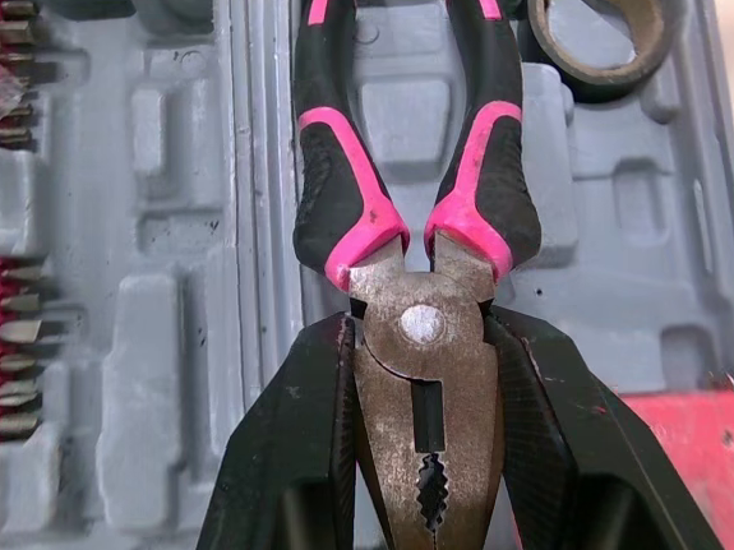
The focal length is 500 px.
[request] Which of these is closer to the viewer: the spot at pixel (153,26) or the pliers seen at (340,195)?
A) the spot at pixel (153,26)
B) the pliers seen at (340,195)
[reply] B
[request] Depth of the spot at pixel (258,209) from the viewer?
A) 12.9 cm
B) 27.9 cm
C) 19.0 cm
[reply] A
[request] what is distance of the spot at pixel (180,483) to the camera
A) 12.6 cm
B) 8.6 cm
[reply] A
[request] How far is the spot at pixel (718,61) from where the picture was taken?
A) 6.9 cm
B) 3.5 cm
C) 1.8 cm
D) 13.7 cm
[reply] D
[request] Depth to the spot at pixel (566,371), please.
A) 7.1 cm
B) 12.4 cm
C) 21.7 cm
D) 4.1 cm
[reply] A
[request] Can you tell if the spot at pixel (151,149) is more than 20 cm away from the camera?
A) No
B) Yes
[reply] A
